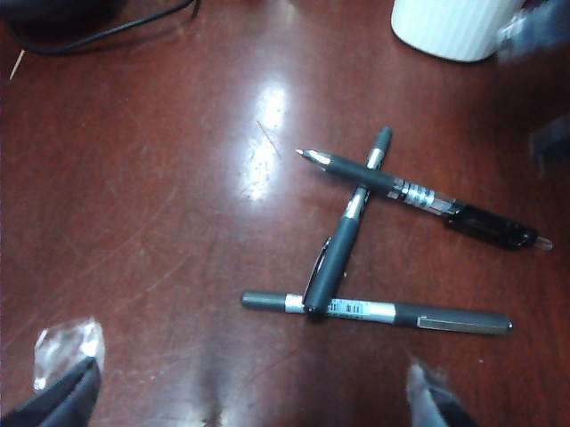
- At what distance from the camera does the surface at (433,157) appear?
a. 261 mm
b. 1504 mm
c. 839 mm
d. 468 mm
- a
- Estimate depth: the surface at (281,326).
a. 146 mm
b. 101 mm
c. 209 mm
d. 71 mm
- c
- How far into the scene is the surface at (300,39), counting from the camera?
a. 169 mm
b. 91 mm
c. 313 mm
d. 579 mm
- c
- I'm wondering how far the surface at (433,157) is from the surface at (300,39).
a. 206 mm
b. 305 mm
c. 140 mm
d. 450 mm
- c
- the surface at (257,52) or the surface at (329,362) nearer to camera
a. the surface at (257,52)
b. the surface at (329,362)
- b
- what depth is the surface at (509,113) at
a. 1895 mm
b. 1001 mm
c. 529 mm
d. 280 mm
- d
